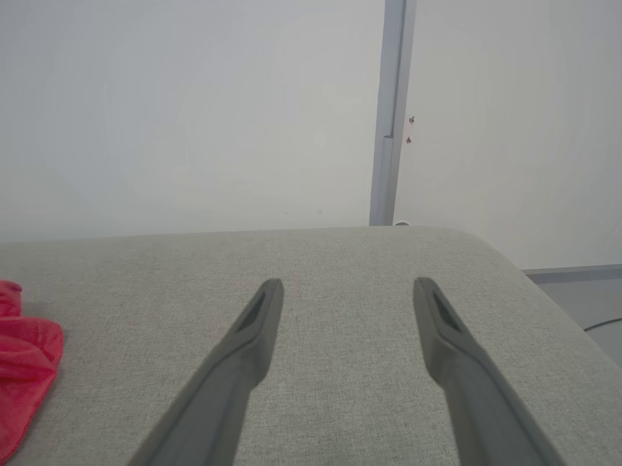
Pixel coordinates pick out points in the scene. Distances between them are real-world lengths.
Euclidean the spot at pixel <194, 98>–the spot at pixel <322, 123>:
21.1 cm
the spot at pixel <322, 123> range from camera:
56.0 cm
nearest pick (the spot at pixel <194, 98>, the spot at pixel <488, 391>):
the spot at pixel <488, 391>
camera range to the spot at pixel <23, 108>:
49.7 cm
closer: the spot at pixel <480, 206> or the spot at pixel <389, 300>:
the spot at pixel <389, 300>
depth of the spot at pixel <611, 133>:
64.1 cm
